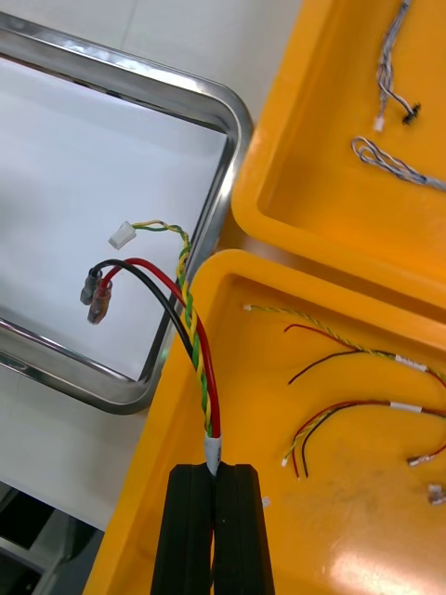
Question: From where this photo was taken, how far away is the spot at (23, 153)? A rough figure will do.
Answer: 30 cm

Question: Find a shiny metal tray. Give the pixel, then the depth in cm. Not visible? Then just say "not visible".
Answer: (229, 112), 25 cm

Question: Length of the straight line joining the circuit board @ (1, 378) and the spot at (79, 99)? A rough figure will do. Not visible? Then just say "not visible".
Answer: not visible

